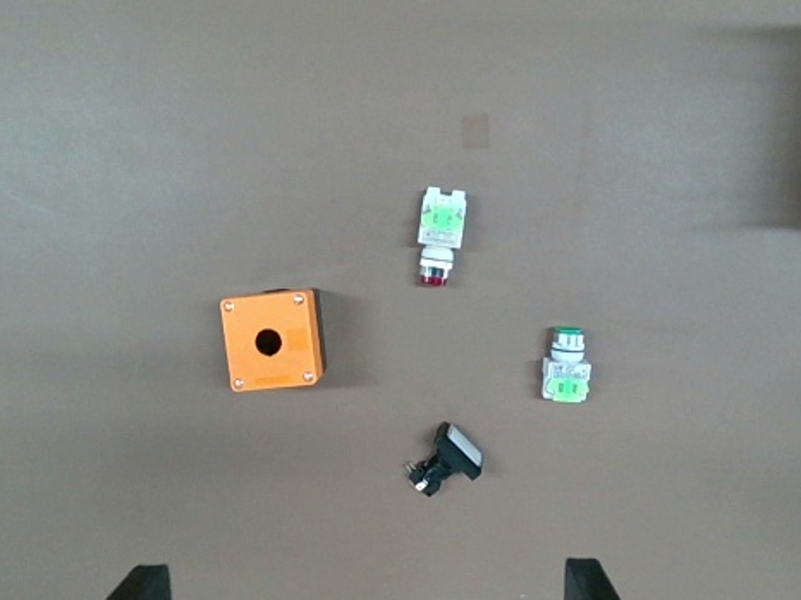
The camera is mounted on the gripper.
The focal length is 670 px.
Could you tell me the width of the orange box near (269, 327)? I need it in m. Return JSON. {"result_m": 0.076}
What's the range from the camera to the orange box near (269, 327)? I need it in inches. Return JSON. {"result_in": 21.2}
